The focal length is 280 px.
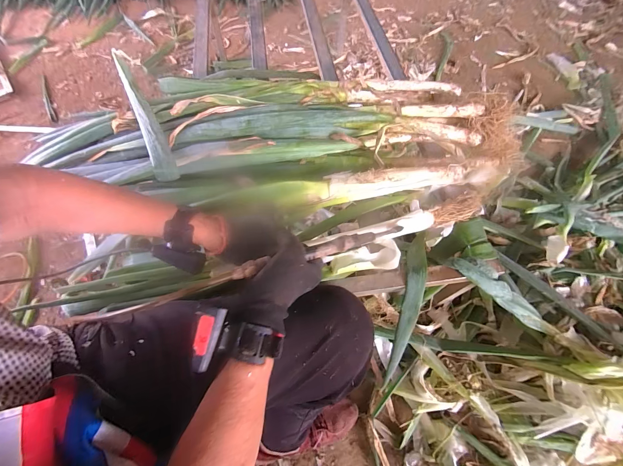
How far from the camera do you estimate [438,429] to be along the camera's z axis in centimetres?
64.8

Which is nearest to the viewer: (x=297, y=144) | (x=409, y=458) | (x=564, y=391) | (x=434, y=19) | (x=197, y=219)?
(x=197, y=219)

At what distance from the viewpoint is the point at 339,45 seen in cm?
134.2

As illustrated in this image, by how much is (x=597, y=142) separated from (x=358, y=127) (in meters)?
1.091

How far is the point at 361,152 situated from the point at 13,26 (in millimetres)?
1993

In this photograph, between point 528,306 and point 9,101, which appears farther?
point 9,101

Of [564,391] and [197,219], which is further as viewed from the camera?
[564,391]

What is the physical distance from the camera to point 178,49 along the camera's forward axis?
4.222 ft

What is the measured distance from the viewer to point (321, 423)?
604 mm

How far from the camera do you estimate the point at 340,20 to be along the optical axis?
143.7 cm

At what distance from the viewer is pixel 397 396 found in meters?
0.696

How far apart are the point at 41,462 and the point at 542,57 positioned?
197.8 cm

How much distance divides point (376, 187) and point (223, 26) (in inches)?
56.04

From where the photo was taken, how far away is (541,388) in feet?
1.933

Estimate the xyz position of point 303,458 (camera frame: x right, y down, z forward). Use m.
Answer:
(-0.018, 0.510, 0.627)

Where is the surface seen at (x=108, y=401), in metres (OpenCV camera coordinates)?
(-0.208, 0.172, 0.284)

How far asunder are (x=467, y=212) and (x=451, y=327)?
0.325 metres

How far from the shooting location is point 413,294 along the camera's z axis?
0.455m

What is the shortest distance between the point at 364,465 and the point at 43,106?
1649 millimetres

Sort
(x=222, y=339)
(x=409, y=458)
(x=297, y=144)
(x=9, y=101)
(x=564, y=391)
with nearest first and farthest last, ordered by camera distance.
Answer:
(x=222, y=339) → (x=297, y=144) → (x=564, y=391) → (x=409, y=458) → (x=9, y=101)

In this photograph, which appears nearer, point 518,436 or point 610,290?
point 518,436

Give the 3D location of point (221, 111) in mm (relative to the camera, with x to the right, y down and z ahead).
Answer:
(-166, -225, 512)

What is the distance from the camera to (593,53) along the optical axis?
132.1cm
